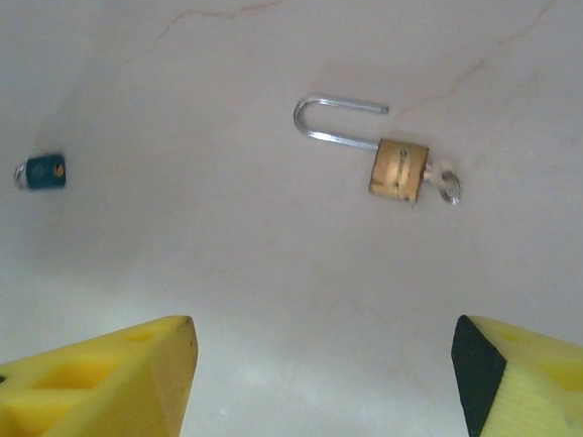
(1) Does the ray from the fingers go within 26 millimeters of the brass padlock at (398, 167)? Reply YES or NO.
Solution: NO.
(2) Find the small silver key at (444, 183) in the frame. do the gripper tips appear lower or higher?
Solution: In the frame, the gripper tips appear lower than the small silver key at (444, 183).
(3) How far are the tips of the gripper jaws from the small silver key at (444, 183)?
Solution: 140 millimeters from the fingertips.
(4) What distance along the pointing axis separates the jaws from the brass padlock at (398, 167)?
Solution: 122 millimeters ahead.
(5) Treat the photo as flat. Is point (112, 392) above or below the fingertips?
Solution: Point (112, 392) appears below the fingertips in the photo.
